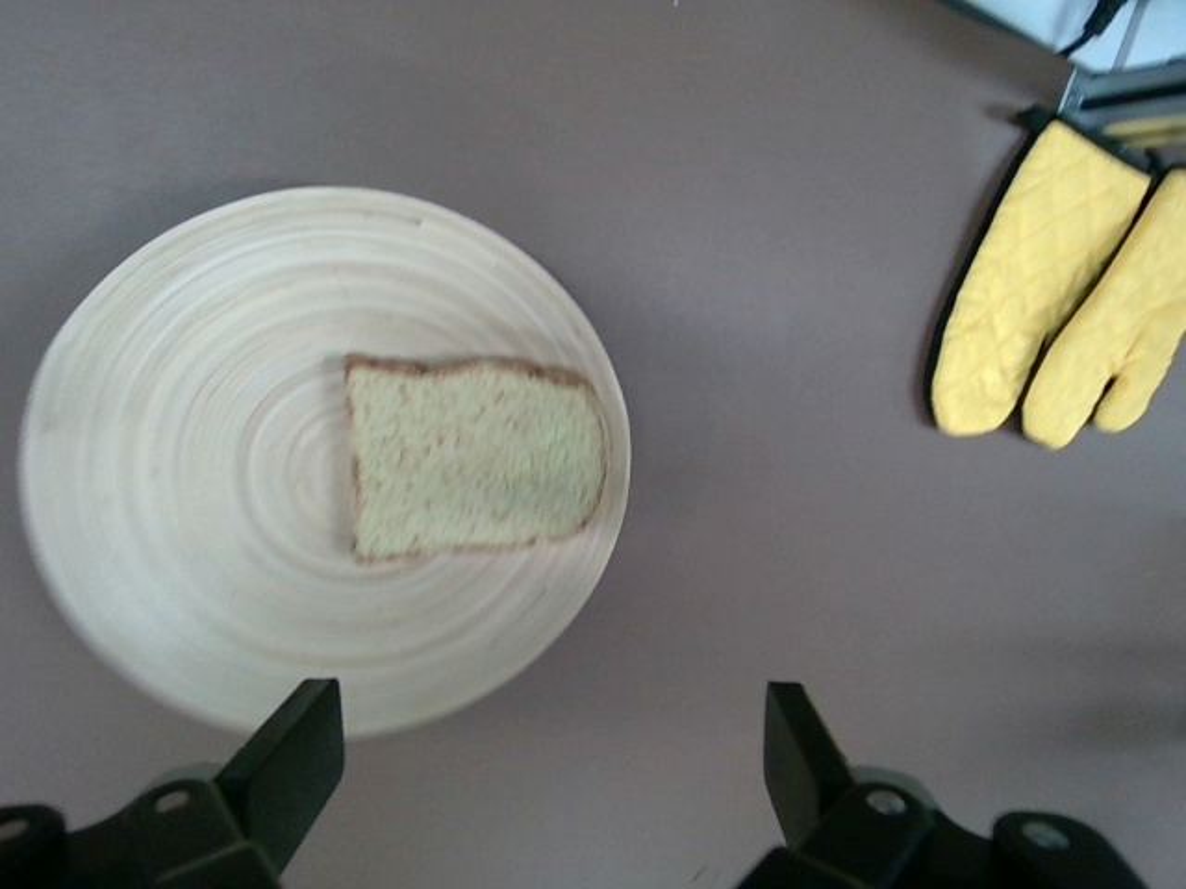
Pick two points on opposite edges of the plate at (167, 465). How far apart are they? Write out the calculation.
Physical size ~ 31.3 cm
Opposite edges: (18, 440), (629, 483)
Apparent size = sqrt((629 - 18)**2 + (483 - 440)**2) = 613 px
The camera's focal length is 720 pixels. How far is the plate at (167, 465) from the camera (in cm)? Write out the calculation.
Depth = focal length * physical size / apparent size = 720 * 31.3 / 613 = 36.8 cm
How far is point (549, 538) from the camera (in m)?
0.43
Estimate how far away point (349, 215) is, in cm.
35.1
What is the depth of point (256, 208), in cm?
33.5
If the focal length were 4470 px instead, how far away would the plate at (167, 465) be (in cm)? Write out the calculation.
Depth = focal length * physical size / apparent size = 4470 * 31.3 / 613 = 228.2 cm
